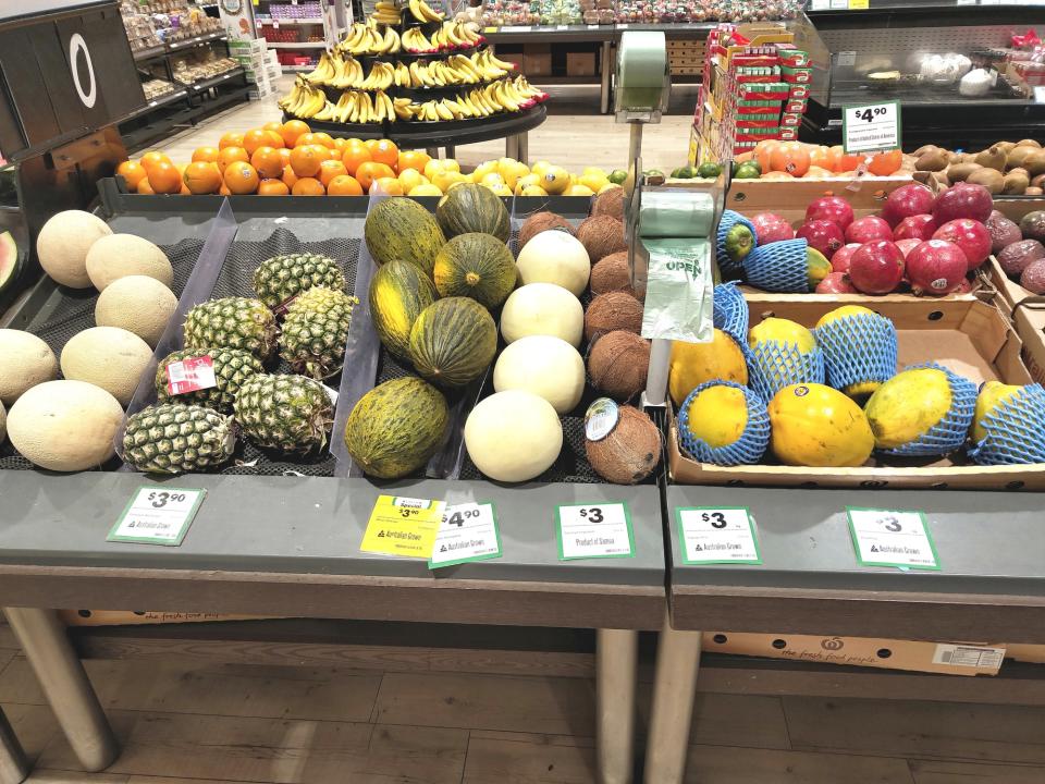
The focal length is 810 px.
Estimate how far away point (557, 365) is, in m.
1.16
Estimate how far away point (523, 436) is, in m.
1.04
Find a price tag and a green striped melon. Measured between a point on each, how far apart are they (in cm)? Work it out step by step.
Price tag: pixel (158, 516), depth ≈ 106.4 cm
Green striped melon: pixel (396, 427), depth ≈ 105.7 cm
Difference across the image ≈ 33.5 cm
Depth difference = 106.4 - 105.7 = 0.7 cm
Total distance = √(difference across the image² + depth difference²) = √(33.5² + 0.7²) = 33.5 cm
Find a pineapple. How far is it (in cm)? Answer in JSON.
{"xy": [177, 439], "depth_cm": 111.5}
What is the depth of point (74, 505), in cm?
109.0
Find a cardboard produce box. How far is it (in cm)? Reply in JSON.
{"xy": [919, 340], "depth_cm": 136.5}
